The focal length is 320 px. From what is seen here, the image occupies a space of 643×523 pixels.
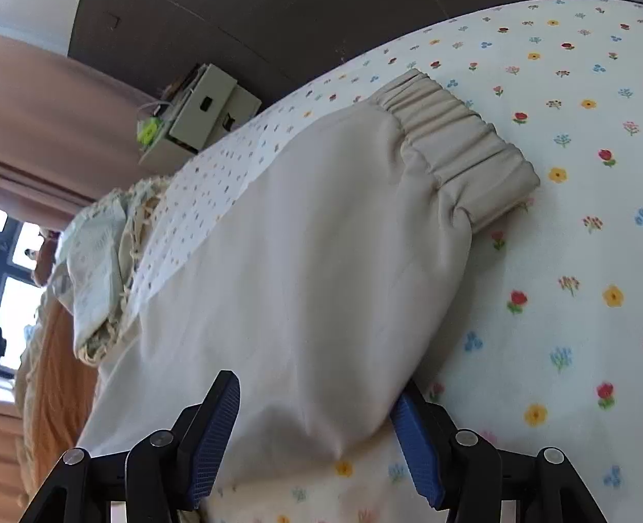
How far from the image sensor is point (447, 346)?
0.337ft

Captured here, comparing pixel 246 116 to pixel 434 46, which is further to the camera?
pixel 246 116

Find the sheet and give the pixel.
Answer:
(589, 303)

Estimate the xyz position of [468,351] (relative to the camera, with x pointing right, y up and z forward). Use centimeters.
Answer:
(5.1, -3.0, 9.7)

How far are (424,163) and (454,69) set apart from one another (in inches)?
4.00

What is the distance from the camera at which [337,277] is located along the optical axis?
112mm

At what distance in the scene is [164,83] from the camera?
1.265 m

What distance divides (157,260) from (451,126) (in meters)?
0.380

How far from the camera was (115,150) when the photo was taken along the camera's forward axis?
1213mm

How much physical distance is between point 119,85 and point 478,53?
1.753 meters

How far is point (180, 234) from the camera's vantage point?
1.140 feet

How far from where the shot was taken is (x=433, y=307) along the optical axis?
0.093 metres

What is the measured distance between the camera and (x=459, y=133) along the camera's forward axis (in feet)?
0.344

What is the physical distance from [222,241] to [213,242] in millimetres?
15

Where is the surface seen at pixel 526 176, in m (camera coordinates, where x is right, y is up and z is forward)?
(0.069, 0.030, 0.088)

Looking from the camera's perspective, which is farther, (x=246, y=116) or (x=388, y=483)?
(x=246, y=116)

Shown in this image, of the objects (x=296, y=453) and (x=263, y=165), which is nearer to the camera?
(x=296, y=453)

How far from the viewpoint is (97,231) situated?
56.1 centimetres
